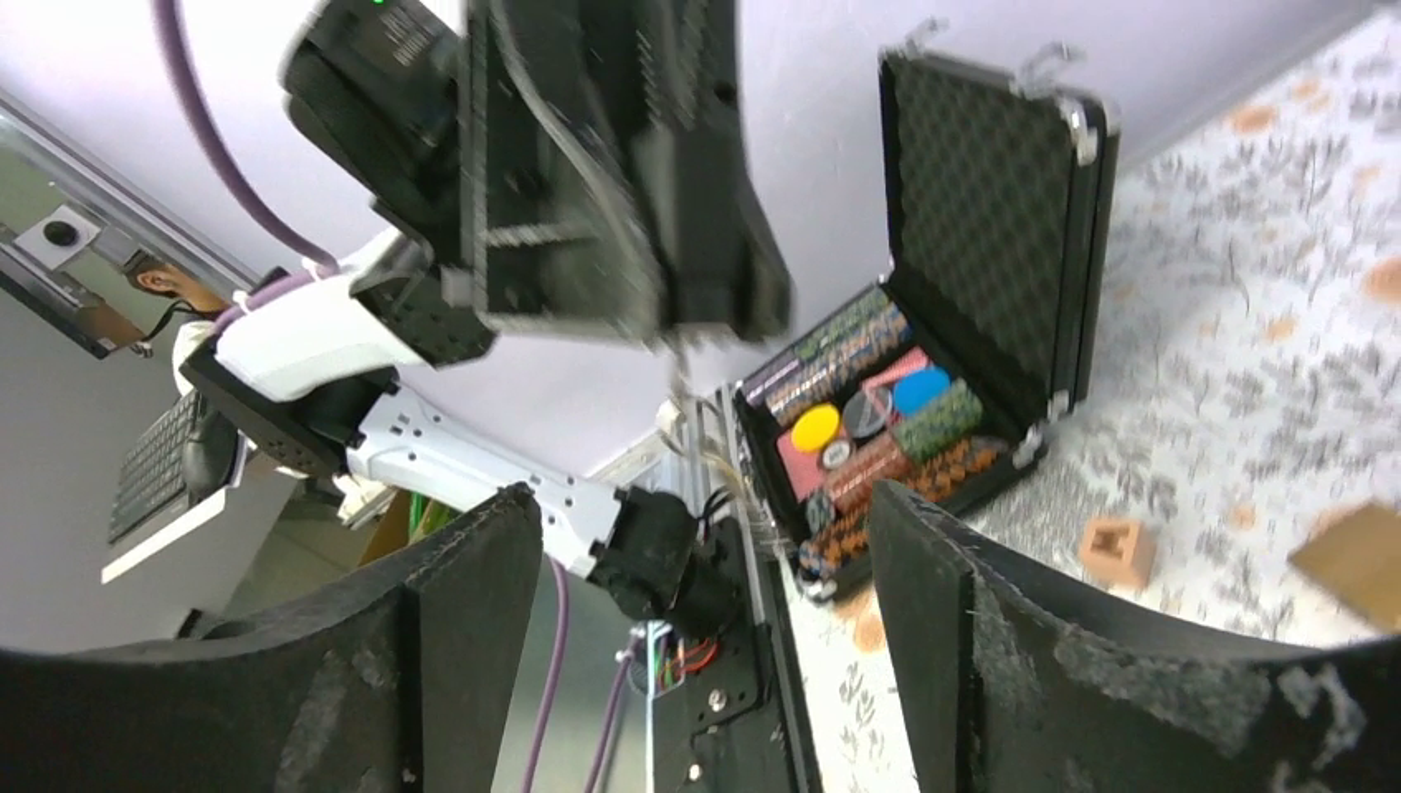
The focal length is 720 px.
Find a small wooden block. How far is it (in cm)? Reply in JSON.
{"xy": [1116, 544], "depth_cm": 41.9}
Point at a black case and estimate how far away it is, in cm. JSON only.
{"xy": [1000, 147], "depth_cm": 48.0}
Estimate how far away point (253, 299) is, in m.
0.432
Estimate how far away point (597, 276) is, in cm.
15.9
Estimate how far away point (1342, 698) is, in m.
0.041
